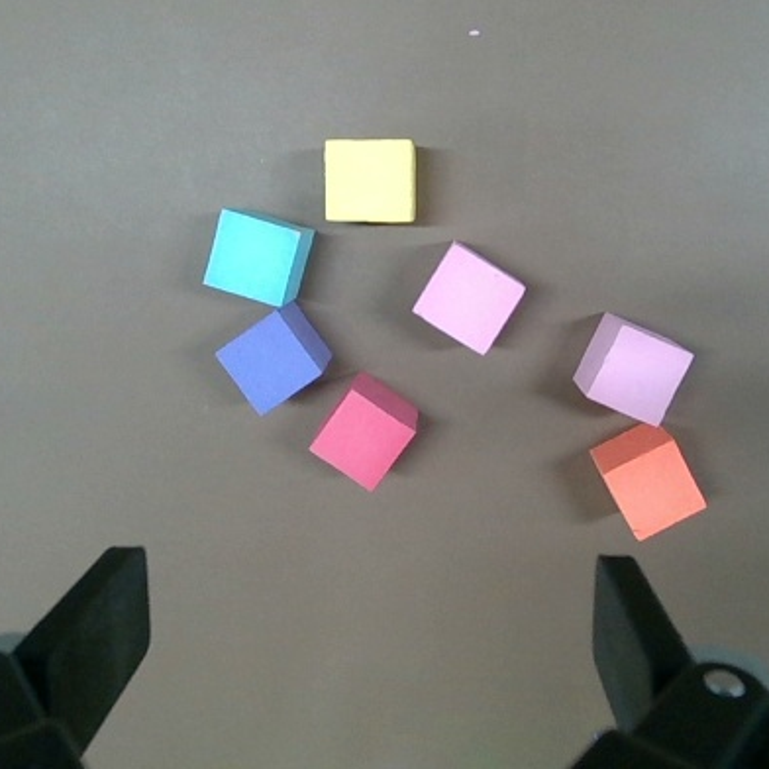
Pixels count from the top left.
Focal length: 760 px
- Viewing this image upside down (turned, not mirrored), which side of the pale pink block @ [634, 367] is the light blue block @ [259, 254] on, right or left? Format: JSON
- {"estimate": "right"}
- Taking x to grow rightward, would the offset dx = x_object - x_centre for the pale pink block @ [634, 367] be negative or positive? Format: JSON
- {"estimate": "positive"}
